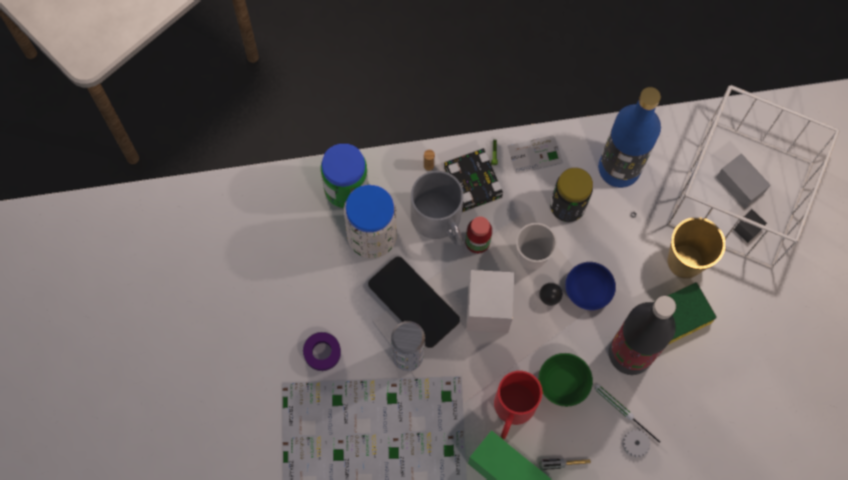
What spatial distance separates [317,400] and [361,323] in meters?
0.149

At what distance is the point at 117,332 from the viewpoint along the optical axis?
216.7 cm

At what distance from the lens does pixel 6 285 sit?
2.190m

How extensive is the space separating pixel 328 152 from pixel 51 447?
2.162 ft

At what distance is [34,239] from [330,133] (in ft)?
3.309

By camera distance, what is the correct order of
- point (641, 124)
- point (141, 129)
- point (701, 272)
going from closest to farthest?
1. point (641, 124)
2. point (701, 272)
3. point (141, 129)

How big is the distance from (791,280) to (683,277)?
0.187m

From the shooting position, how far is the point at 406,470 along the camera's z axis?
2.101m

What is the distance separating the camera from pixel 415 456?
210.8cm

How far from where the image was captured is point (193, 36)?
10.367ft

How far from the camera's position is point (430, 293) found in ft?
7.170

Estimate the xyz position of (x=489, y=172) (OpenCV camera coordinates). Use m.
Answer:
(0.113, -0.116, 2.234)

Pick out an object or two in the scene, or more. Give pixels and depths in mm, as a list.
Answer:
- mug (437, 206): 2240 mm
- jar (370, 221): 2077 mm

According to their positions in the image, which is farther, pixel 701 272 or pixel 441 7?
pixel 441 7

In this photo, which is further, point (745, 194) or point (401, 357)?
point (745, 194)

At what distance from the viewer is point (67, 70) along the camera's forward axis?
2624 mm

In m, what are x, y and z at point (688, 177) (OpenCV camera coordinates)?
(0.461, -0.109, 2.260)

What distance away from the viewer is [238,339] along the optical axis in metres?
2.166
